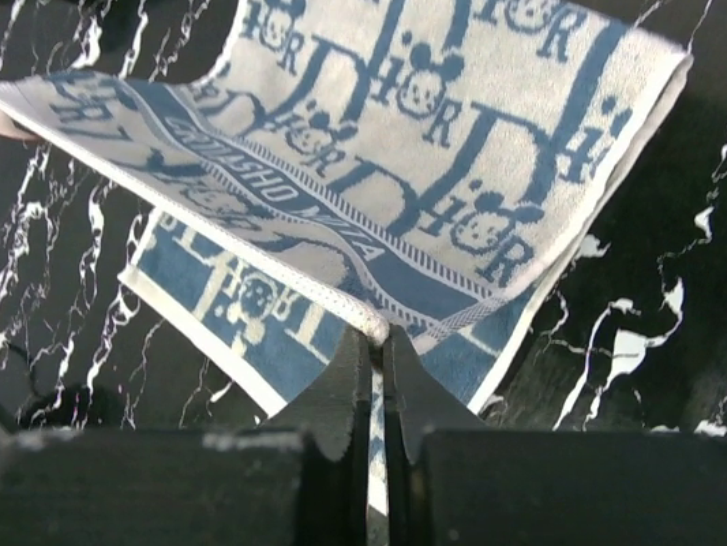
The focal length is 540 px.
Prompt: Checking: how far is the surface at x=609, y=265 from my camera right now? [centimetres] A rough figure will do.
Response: 23 centimetres.

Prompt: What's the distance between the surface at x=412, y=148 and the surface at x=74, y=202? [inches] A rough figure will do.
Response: 11 inches.

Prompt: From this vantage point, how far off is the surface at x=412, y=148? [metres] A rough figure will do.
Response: 0.27 metres.

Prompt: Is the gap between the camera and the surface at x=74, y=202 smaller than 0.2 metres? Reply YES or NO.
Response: NO.

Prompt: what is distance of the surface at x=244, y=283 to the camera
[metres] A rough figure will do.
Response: 0.32 metres.

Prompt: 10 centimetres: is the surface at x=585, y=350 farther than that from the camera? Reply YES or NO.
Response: YES.

